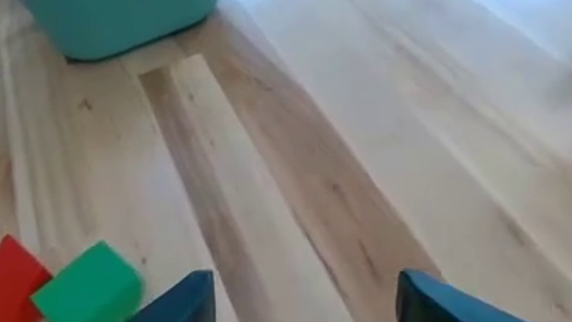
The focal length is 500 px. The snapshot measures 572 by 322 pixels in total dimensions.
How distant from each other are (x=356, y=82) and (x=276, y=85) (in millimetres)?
48

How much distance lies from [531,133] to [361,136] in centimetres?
8.6

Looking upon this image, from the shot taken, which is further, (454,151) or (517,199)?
(454,151)

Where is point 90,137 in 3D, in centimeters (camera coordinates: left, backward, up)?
(11.8, -29.8, 1.4)

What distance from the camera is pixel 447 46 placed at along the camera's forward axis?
0.319m

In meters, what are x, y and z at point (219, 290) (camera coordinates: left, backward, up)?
(0.030, -0.222, -0.059)

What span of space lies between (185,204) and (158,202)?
1.5 centimetres

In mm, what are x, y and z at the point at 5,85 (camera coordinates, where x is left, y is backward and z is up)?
(195, -344, 52)

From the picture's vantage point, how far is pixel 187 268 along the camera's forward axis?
0.231 metres

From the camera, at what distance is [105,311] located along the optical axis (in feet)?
0.663

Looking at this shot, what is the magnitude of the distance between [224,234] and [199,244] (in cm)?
1.3

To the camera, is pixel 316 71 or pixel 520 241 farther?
pixel 316 71

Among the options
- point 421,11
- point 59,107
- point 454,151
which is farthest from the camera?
point 421,11

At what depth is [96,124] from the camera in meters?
0.306

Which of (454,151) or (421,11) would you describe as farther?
(421,11)

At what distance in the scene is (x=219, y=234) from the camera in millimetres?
242

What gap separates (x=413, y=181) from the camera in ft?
0.829

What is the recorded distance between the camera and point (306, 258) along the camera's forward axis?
0.229 meters

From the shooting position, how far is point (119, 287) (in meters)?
0.205

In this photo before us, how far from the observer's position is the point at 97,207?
10.29 inches

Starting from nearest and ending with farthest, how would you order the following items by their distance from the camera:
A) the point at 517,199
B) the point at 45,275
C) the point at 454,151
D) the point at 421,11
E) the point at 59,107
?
the point at 45,275 → the point at 517,199 → the point at 454,151 → the point at 59,107 → the point at 421,11

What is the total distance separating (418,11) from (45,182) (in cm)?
25.9

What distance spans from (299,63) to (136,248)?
0.512 feet
